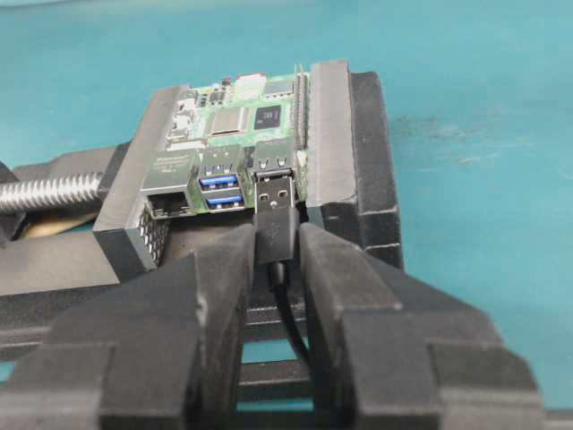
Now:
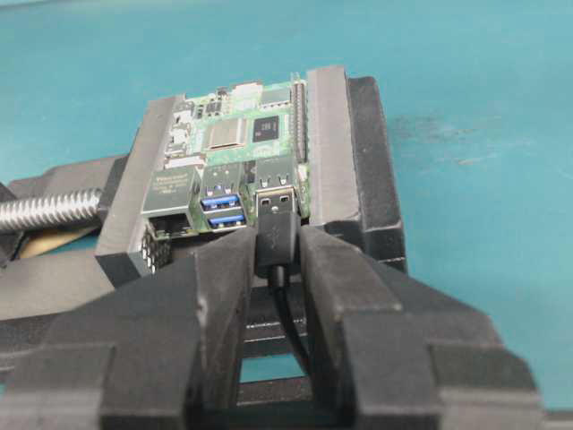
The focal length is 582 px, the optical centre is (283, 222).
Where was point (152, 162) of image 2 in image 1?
[154, 146]
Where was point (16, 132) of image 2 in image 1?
[22, 123]
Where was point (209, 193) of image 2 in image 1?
[208, 173]
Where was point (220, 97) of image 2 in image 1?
[224, 87]
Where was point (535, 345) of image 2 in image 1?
[528, 336]
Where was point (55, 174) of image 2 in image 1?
[58, 161]
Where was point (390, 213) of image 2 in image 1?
[387, 198]
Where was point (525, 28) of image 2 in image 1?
[529, 35]
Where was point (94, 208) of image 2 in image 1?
[95, 191]
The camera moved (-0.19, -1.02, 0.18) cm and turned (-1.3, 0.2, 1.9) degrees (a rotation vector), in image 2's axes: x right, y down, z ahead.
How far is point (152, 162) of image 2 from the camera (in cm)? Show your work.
Match in image 1: (154, 146)
Lens distortion: small
Corrected for the turn = (154, 146) rotated by (1.3, -0.2, -1.9) degrees = (149, 137)
Disparity in y = 137 - 162 = -25 px
Pixels from centre = 137 - 222 = -85 px
Depth = (focal length * move down - pixels from centre * move ahead) / disparity = (582 * (-1.02) - (-85) * 0.18) / (-25) = (-593.64 - (-15.3)) / (-25) = -578.34 / (-25) = 23.1 cm
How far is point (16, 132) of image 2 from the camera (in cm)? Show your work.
Match in image 1: (22, 123)
Lens distortion: small
Corrected for the turn = (22, 123) rotated by (1.3, -0.2, -1.9) degrees = (15, 118)
Disparity in y = 118 - 132 = -14 px
Pixels from centre = 118 - 222 = -104 px
Depth = (focal length * move down - pixels from centre * move ahead) / disparity = (582 * (-1.02) - (-104) * 0.18) / (-14) = (-593.64 - (-18.72)) / (-14) = -574.92 / (-14) = 41.1 cm
